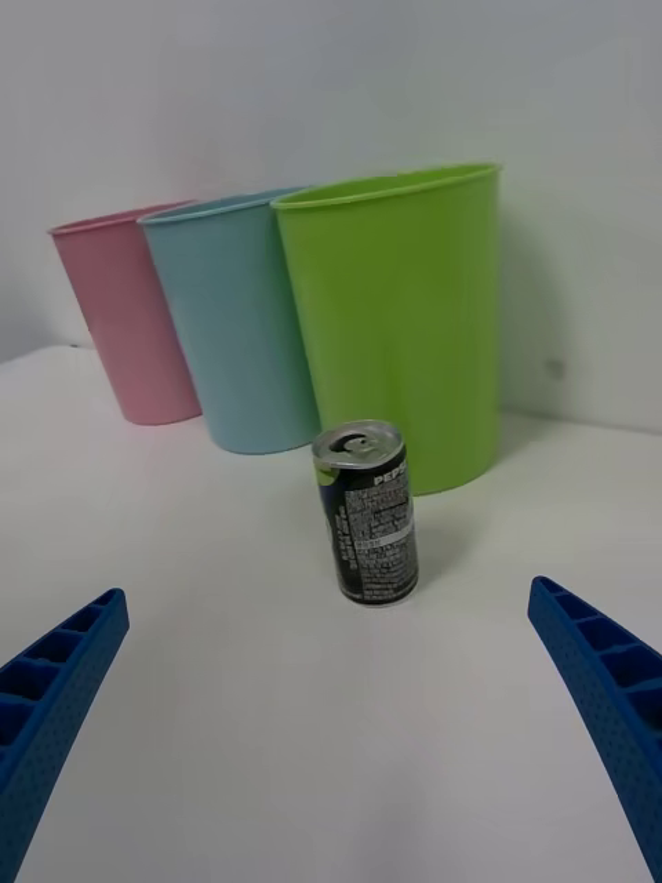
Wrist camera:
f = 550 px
- the can long side (centimeters): 11
- the can aperture needed (centimeters): 5
- the can distance from lens (centimeters): 30
